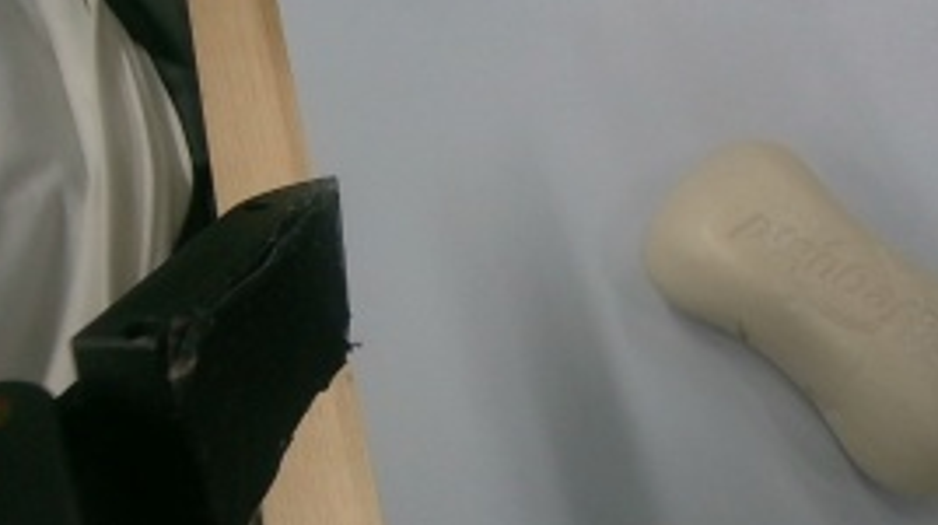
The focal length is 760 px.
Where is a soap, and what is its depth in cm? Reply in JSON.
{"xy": [827, 306], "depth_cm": 17.0}
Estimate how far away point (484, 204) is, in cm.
21.4
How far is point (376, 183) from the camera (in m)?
0.22
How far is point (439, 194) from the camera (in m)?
0.22
